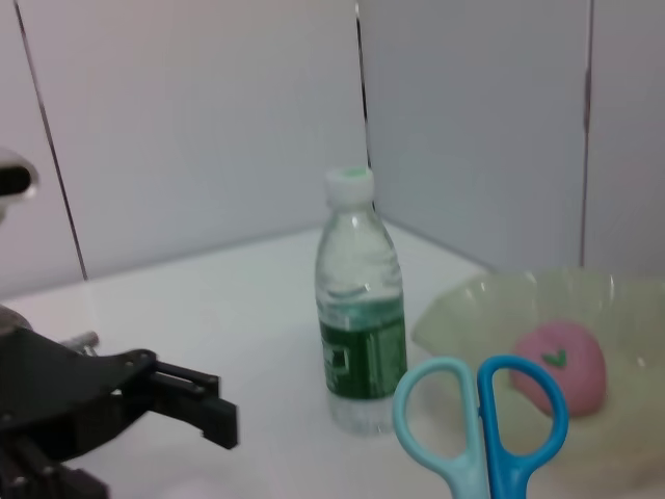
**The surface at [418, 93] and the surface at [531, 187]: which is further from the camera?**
the surface at [418, 93]

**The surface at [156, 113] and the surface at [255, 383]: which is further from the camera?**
the surface at [156, 113]

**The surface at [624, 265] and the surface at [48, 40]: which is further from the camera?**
the surface at [48, 40]

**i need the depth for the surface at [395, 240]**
801 millimetres

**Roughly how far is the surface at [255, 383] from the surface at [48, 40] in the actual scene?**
451 millimetres

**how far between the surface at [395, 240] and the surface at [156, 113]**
330 millimetres

